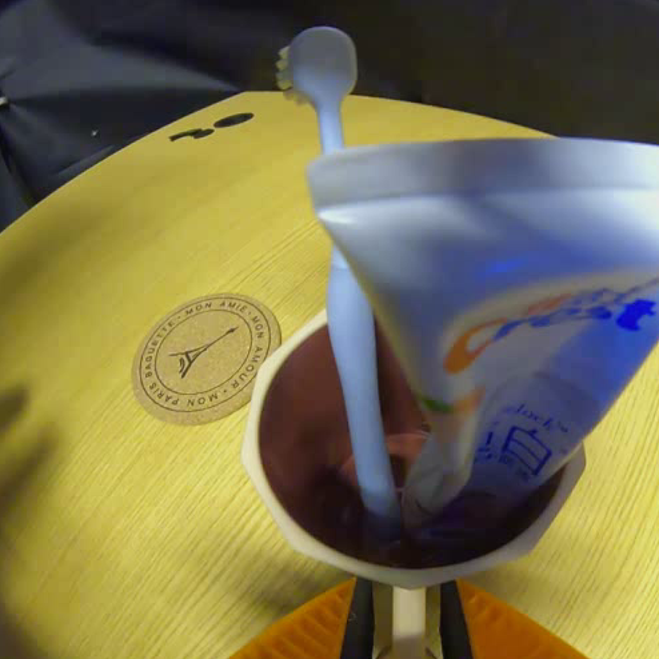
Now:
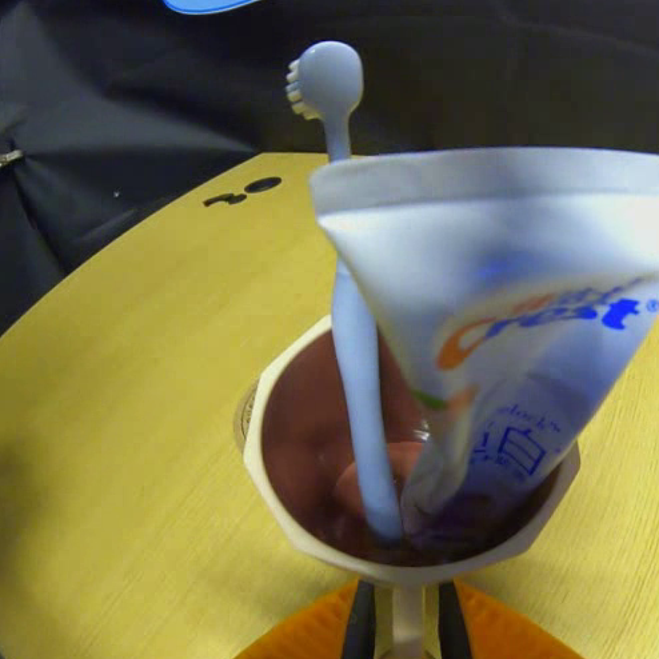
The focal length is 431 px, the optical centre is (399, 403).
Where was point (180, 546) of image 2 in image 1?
[71, 501]
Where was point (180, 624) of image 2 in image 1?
[65, 587]
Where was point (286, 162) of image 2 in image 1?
[262, 99]
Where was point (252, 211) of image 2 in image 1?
[223, 146]
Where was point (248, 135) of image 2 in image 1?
[227, 73]
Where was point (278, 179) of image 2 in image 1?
[250, 114]
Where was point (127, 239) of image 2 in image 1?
[90, 177]
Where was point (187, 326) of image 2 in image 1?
[119, 263]
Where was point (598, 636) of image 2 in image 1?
out of view
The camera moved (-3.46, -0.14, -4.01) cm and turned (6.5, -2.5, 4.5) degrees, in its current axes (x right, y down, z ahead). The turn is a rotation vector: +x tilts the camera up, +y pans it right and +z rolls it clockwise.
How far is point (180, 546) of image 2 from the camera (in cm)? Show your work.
Match in image 1: (71, 501)
Lens distortion: too large to triangulate
Estimated depth ≈ 21.3 cm
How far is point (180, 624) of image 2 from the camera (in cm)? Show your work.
Match in image 1: (65, 587)
Lens distortion: too large to triangulate
Estimated depth ≈ 18.3 cm
